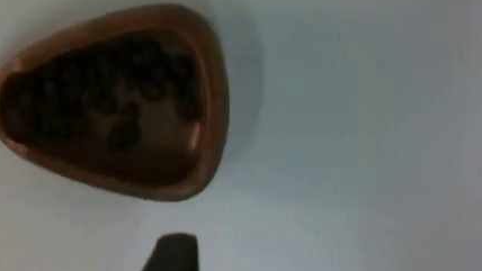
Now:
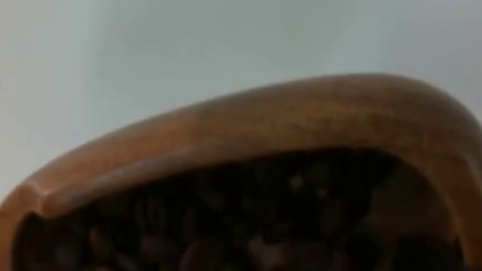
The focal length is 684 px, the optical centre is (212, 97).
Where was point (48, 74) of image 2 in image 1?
out of view
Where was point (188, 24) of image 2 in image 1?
out of view
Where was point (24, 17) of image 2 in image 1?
out of view
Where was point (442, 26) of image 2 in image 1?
out of view
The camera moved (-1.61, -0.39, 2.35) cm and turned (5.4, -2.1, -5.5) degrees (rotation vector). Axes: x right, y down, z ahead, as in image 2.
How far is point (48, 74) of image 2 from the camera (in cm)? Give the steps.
Same point in image 1: out of view, so can't triangulate
Estimated depth ≈ 26.9 cm
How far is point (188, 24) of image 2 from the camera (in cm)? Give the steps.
Same point in image 1: out of view, so can't triangulate
Estimated depth ≈ 26.5 cm
